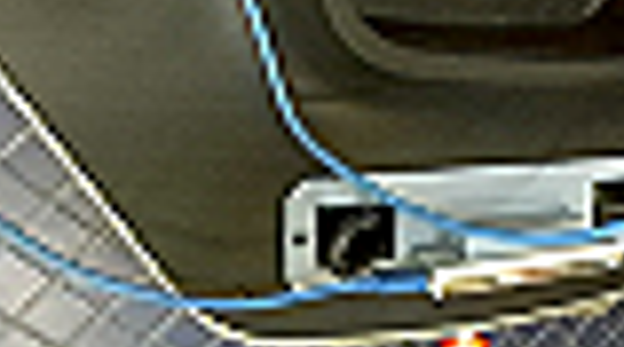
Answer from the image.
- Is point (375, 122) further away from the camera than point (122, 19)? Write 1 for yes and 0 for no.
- 1
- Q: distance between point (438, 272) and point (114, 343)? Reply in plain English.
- A straight line from point (438, 272) to point (114, 343) would be 18.0 inches long.
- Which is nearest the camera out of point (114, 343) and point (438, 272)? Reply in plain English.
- Looking at point (114, 343) and point (438, 272), what sits nearer the lens is point (438, 272).
